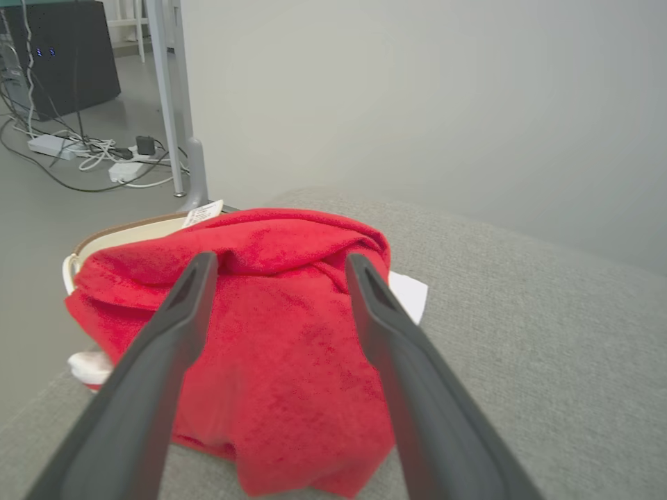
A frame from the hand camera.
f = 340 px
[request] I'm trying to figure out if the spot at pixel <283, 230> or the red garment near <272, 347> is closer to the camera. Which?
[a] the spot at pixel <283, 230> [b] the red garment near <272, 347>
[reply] b
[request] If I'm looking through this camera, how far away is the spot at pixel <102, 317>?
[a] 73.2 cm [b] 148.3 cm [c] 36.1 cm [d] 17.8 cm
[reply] d
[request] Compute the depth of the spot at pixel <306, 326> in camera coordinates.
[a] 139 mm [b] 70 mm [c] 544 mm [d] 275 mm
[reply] a
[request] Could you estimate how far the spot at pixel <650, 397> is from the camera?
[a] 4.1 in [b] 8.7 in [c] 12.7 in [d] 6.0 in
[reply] b
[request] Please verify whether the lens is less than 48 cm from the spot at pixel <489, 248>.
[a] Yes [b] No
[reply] a
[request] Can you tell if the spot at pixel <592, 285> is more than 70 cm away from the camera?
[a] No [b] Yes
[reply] a
